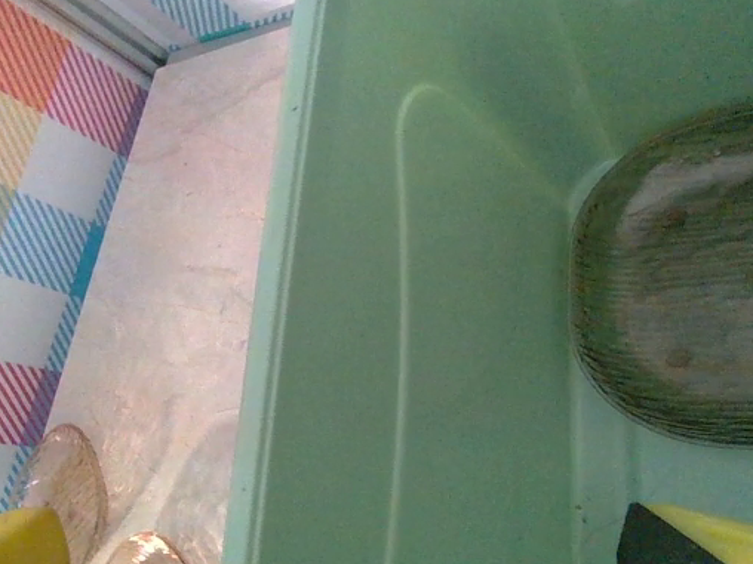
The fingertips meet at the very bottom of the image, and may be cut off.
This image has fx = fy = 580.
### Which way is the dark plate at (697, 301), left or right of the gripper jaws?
right

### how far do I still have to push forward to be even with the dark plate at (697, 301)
approximately 6.4in

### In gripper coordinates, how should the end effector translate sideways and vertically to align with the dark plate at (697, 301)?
6.1in right; 1.3in down

